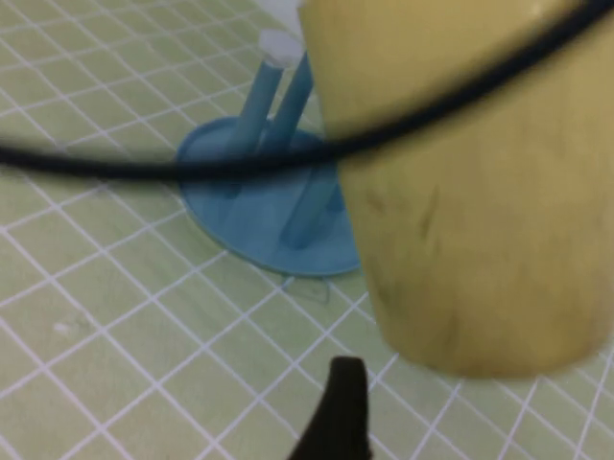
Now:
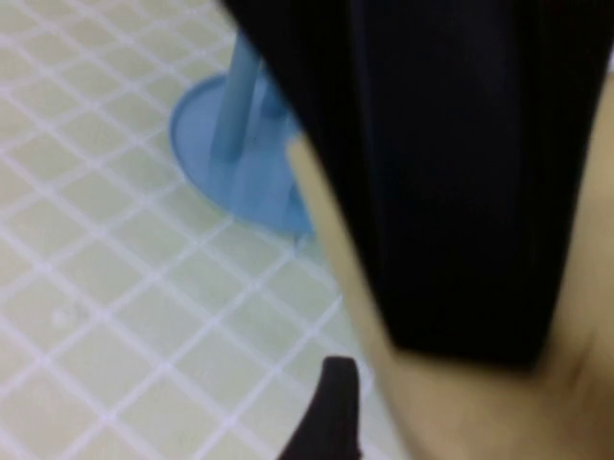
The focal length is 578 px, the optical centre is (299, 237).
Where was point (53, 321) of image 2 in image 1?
[54, 331]
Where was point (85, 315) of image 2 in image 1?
[86, 329]
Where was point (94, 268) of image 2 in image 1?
[97, 285]
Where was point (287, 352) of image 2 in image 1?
[271, 381]
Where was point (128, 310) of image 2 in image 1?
[126, 328]
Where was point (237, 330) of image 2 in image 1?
[226, 356]
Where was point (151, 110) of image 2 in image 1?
[158, 143]
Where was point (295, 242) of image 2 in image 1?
[284, 279]
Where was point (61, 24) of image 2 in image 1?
[80, 53]
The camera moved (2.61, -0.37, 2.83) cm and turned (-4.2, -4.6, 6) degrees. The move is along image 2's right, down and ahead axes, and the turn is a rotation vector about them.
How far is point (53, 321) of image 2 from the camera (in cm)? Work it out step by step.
Same point in image 1: (54, 331)
Lens distortion: small
Corrected for the turn = (54, 331) rotated by (4.2, 4.6, -6) degrees = (118, 308)
Disparity in x = 118 - 53 = 65 px
Pixels from centre = 118 - 299 = -181 px
Depth = (focal length × move right - pixels from centre × move ahead) / disparity = (578 × 2.61 - (-181) × 2.83) / 65 = (1508.58 - (-512.23)) / 65 = 2020.81 / 65 = 31.1 cm
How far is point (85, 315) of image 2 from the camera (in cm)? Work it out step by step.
Same point in image 1: (86, 329)
Lens distortion: small
Corrected for the turn = (86, 329) rotated by (4.2, 4.6, -6) degrees = (147, 303)
Disparity in x = 147 - 85 = 62 px
Pixels from centre = 147 - 299 = -152 px
Depth = (focal length × move right - pixels from centre × move ahead) / disparity = (578 × 2.61 - (-152) × 2.83) / 62 = (1508.58 - (-430.16)) / 62 = 1938.74 / 62 = 31.3 cm
